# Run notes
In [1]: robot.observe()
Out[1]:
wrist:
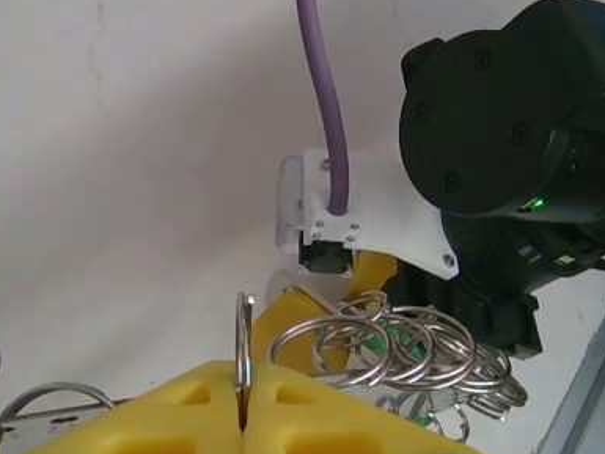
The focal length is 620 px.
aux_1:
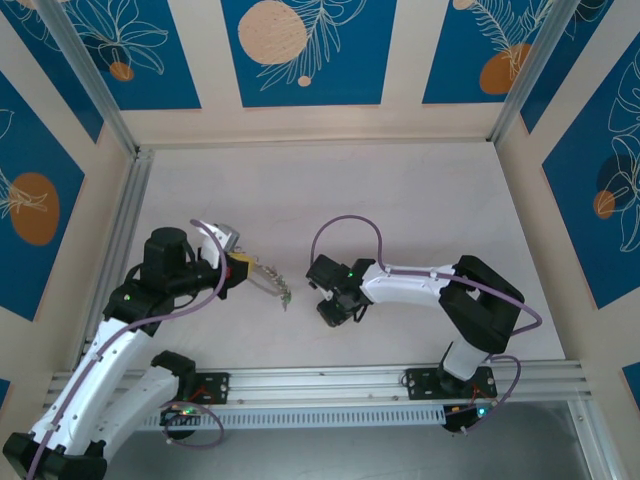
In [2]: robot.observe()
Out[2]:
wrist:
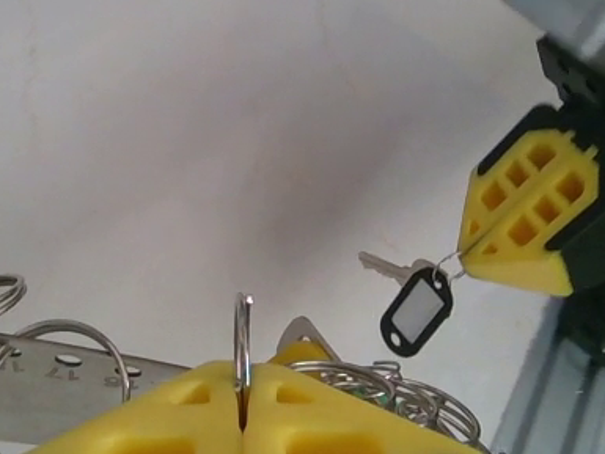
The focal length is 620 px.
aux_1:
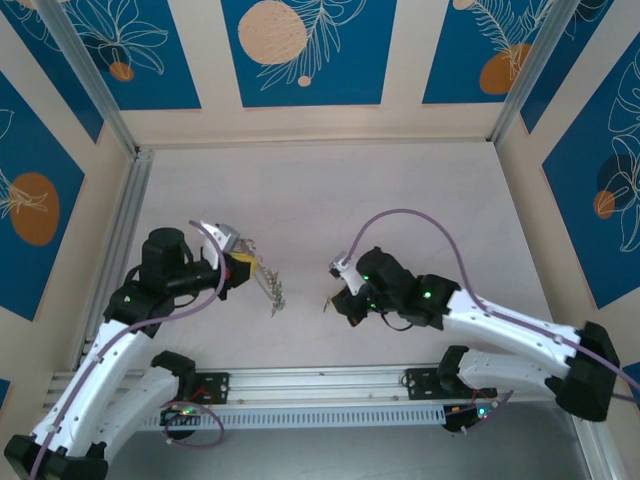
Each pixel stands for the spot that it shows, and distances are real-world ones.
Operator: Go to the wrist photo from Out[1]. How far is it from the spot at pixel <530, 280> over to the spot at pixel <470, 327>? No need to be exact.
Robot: ~0.03 metres
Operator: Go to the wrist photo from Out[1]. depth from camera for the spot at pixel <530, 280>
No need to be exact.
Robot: Somewhere near 0.27 metres.
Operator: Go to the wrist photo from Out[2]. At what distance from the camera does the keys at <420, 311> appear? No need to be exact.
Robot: About 0.27 metres from the camera.
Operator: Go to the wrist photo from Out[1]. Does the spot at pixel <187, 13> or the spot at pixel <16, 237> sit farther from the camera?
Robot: I think the spot at pixel <187, 13>.
